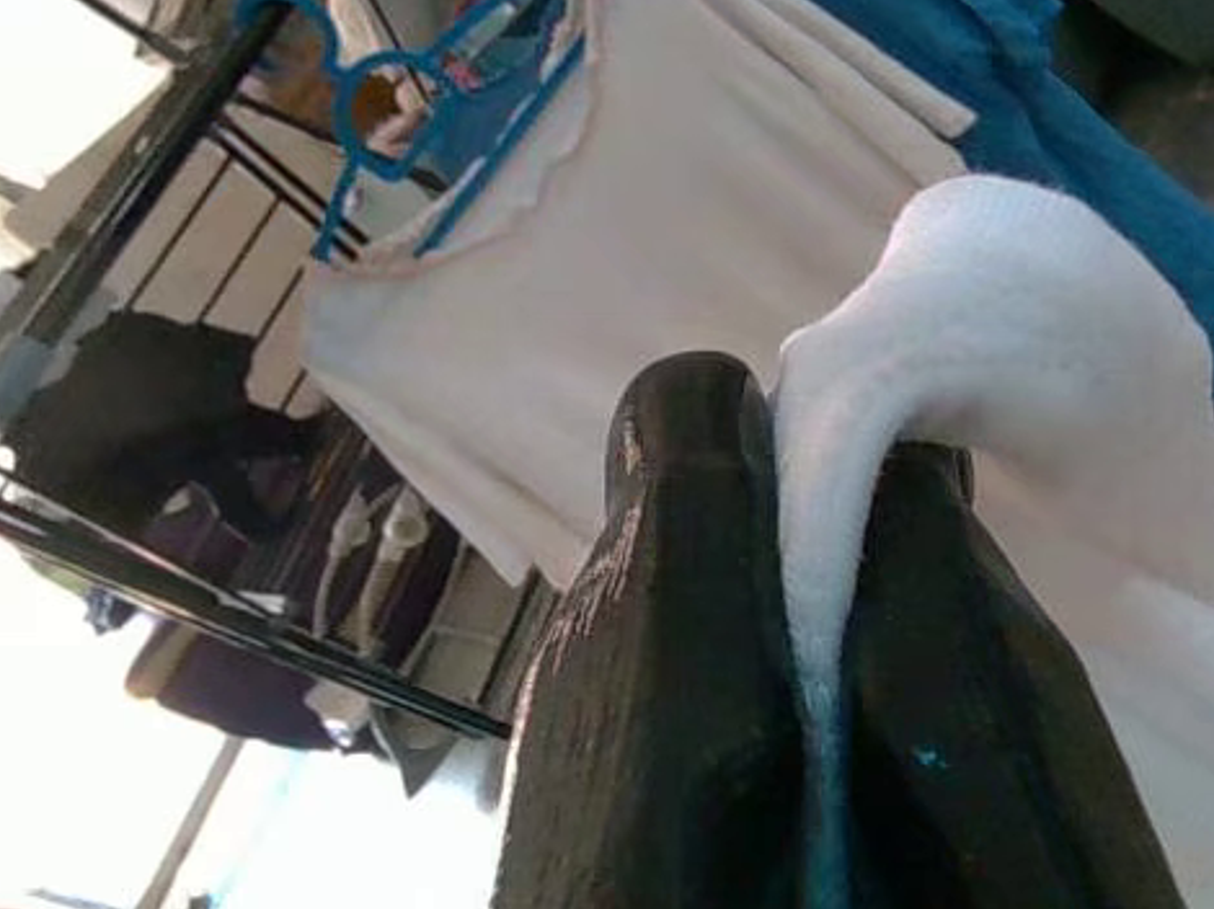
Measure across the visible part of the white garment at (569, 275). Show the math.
True size ≈ 43.3 cm
Edges: (393, 461), (820, 12)
Size in pixels = √((820 − 393)² + (461 − 12)²) = 620 px
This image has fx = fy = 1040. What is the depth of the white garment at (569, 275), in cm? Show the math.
Distance = focal length × true size / size in pixels = 1040 × 43.3 / 620 = 72.6 cm
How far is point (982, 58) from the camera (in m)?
0.703
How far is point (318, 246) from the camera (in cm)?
70.0
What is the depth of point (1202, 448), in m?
0.103
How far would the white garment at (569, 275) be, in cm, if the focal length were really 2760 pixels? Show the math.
Distance = focal length × true size / size in pixels = 2760 × 43.3 / 620 = 192.8 cm
